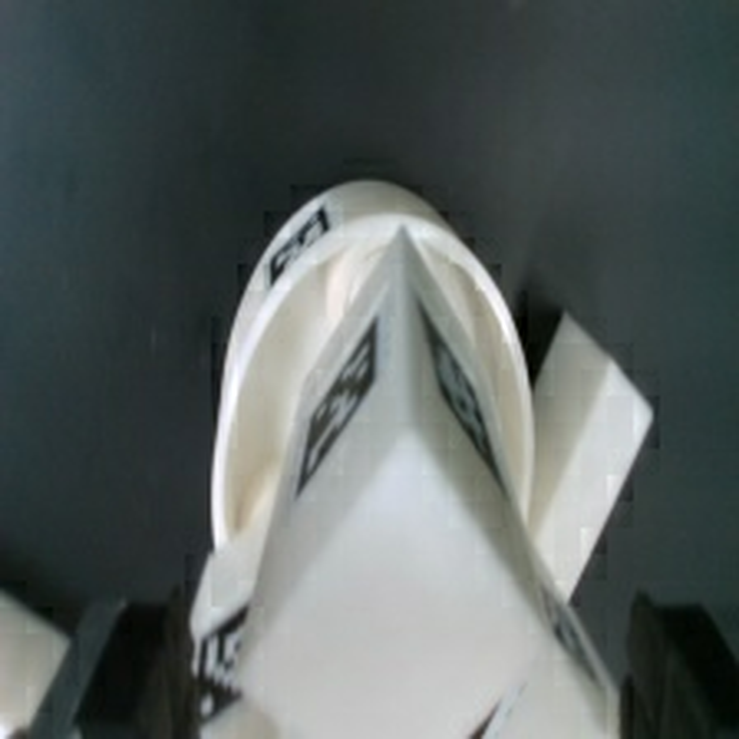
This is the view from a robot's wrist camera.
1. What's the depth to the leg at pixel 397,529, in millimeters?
around 70 mm
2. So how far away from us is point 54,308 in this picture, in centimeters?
around 16.1 cm
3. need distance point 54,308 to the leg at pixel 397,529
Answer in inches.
around 5.4 in
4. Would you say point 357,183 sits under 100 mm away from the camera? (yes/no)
no
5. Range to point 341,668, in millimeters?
around 76 mm
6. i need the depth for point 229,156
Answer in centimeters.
around 16.2 cm
